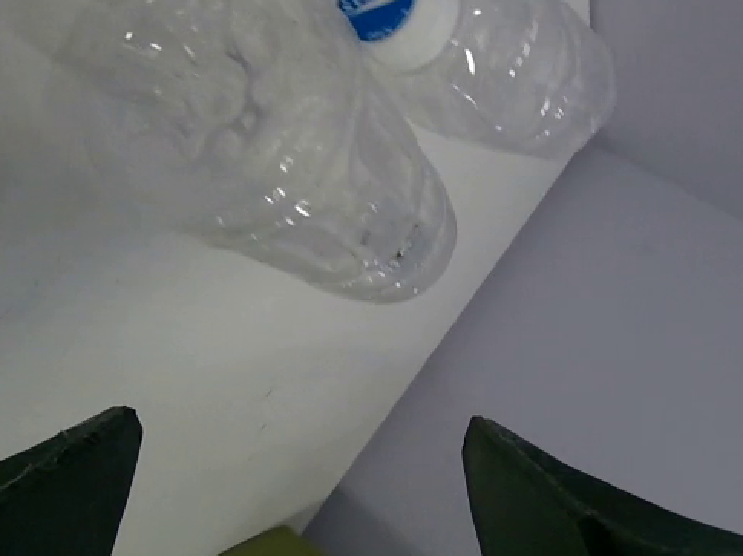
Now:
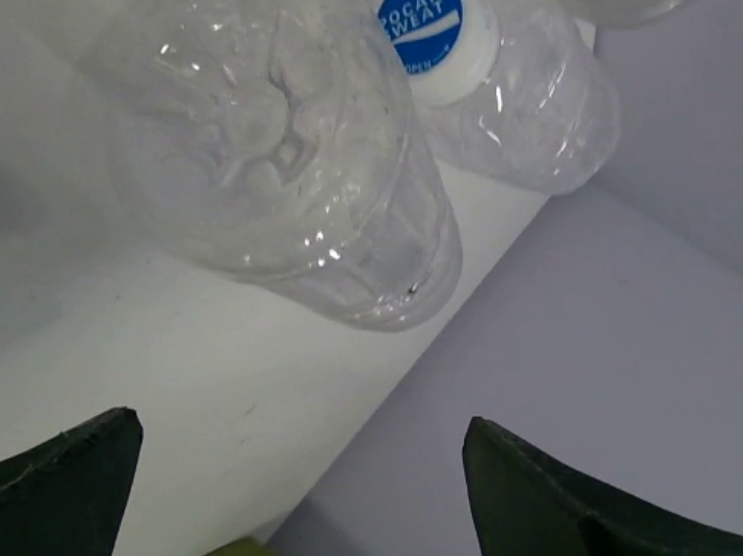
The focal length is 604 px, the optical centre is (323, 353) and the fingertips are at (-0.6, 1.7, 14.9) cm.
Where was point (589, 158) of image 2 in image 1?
[581, 117]
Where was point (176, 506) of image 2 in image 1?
[204, 492]
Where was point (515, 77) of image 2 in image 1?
[483, 37]
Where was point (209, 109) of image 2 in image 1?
[174, 87]
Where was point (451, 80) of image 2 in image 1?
[414, 44]
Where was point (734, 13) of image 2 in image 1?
out of view
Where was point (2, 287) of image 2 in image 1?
[5, 273]
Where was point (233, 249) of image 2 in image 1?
[205, 213]
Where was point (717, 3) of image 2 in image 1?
out of view
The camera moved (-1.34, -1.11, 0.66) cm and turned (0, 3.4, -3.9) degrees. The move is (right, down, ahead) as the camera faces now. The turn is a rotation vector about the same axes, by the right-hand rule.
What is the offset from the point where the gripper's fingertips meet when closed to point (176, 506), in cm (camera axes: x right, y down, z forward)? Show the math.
Match in image 1: (204, 492)
Lens distortion: small
Corrected for the turn = (204, 492) rotated by (0, -3.4, 3.9) degrees = (157, 484)
Shift in y = 484 − 506 = -22 px
Pixels from centre = 484 − 353 = 131 px
Depth = (focal length × move down − pixels from centre × move ahead) ÷ shift = (604 × (-1.11) − 131 × 0.66) ÷ (-22) = (-670.44 − 86.46) ÷ (-22) = -756.9 ÷ (-22) = 34.4 cm
Right of the camera = (x − centre x) × depth ÷ focal length = (176 − 323) × 34.4 ÷ 604 = -8.4 cm
Down from the camera = (y − centre y) × depth ÷ focal length = (506 − 353) × 34.4 ÷ 604 = 8.7 cm
From the fingertips = (right, down, depth) − fingertips = (-8.4, 8.7, 34.4) − (-0.6, 1.7, 14.9) = (-7.8, 7.0, 19.5) cm
Would closing now pinch that exact spot? no
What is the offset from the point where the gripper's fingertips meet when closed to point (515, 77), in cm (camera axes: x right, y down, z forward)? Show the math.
Match in image 1: (483, 37)
Lens distortion: small
Corrected for the turn = (483, 37) rotated by (0, -3.4, 3.9) degrees = (466, 52)
Shift in x = 466 − 515 = -49 px
Pixels from centre = 466 − 323 = 143 px
Depth = (focal length × move right − pixels from centre × move ahead) ÷ shift = (604 × (-1.34) − 143 × 0.66) ÷ (-49) = (-809.36 − 94.38) ÷ (-49) = -903.74 ÷ (-49) = 18.4 cm
Right of the camera = (x − centre x) × depth ÷ focal length = (515 − 323) × 18.4 ÷ 604 = 5.8 cm
Down from the camera = (y − centre y) × depth ÷ focal length = (77 − 353) × 18.4 ÷ 604 = -8.4 cm
From the fingertips = (right, down, depth) − fingertips = (5.8, -8.4, 18.4) − (-0.6, 1.7, 14.9) = (6.4, -10.1, 3.5) cm
Would closing now pinch that exact spot? no
